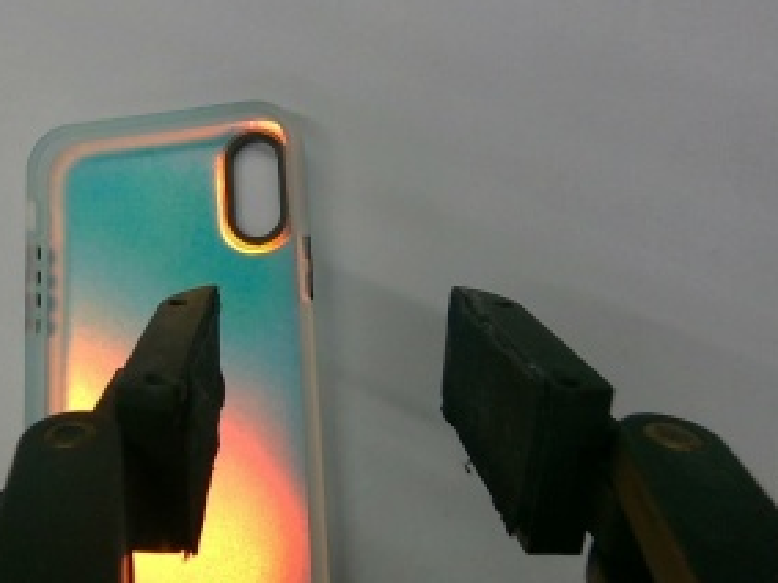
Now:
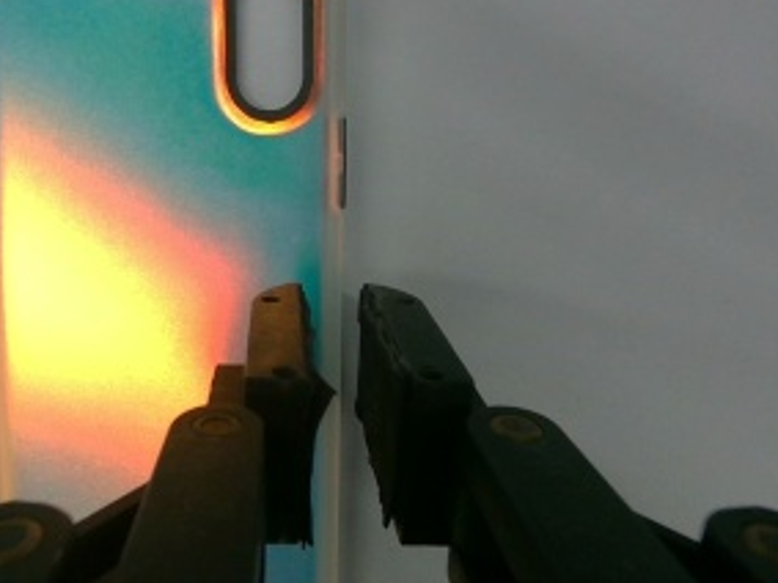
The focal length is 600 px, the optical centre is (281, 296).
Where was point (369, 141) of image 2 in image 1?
[330, 253]
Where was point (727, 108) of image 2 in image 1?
[586, 211]
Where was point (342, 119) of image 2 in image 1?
[306, 236]
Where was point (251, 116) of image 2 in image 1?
[245, 242]
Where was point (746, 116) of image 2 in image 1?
[601, 216]
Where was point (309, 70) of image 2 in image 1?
[284, 208]
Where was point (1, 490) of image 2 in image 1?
hidden
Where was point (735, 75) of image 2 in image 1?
[586, 189]
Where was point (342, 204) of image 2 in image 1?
[311, 296]
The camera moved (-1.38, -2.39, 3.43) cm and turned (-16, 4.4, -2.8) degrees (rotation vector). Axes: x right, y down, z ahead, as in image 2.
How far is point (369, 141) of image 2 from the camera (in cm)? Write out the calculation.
Same point in image 1: (330, 253)
Lens distortion: small
Without the rotation = (330, 253) rotated by (16, -4.4, 2.8) degrees = (292, 78)
Disparity in x = 292 - 369 = -77 px
Pixels from centre = 292 - 281 = 11 px
Depth = (focal length * move right - pixels from centre * move ahead) / disparity = (600 * (-1.38) - 11 * 3.43) / (-77) = (-828 - 37.73) / (-77) = -865.73 / (-77) = 11.2 cm
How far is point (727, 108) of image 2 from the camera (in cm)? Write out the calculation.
Same point in image 1: (586, 211)
Lens distortion: small
Without the rotation = (586, 211) rotated by (16, -4.4, 2.8) degrees = (559, 50)
Disparity in x = 559 - 727 = -168 px
Pixels from centre = 559 - 281 = 278 px
Depth = (focal length * move right - pixels from centre * move ahead) / disparity = (600 * (-1.38) - 278 * 3.43) / (-168) = (-828 - 953.54) / (-168) = -1781.54 / (-168) = 10.6 cm
